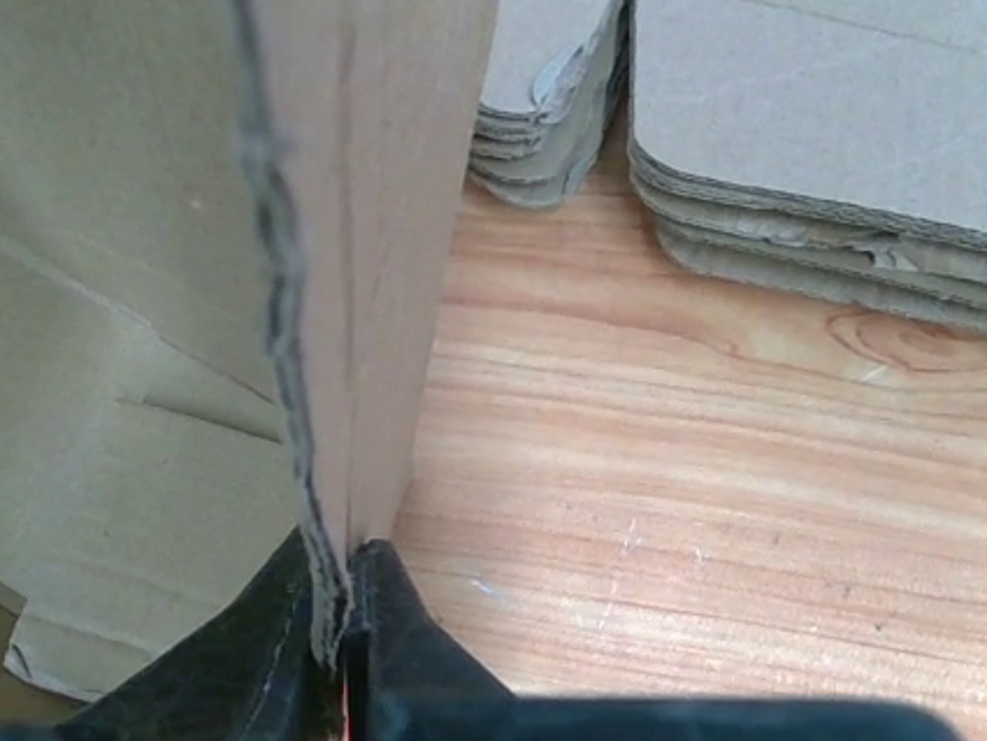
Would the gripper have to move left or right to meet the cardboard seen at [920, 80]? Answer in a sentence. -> The cardboard seen at [920, 80] lies to the gripper's right.
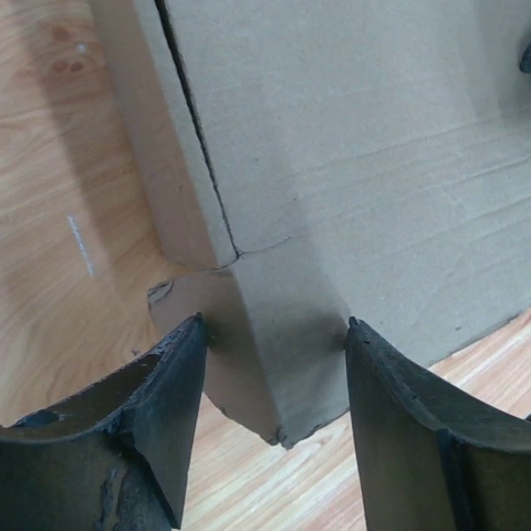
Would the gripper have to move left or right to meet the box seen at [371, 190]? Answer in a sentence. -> The box seen at [371, 190] lies to the gripper's right.
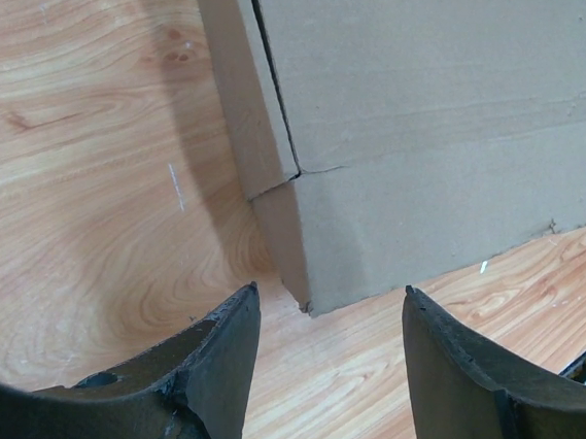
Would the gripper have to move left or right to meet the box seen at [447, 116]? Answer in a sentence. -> The box seen at [447, 116] lies to the gripper's right.
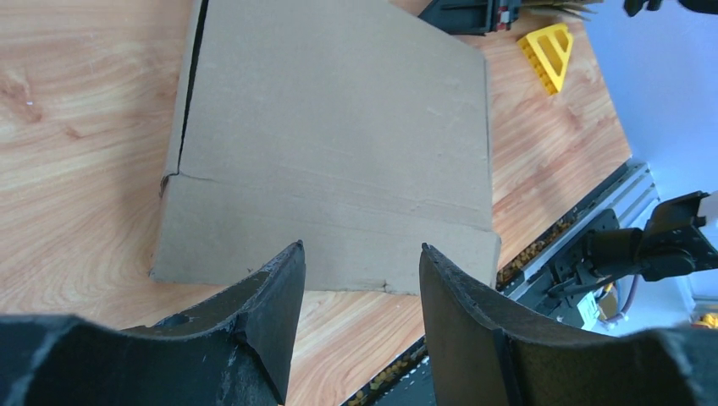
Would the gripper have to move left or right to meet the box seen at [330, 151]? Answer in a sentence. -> The box seen at [330, 151] lies to the gripper's left.
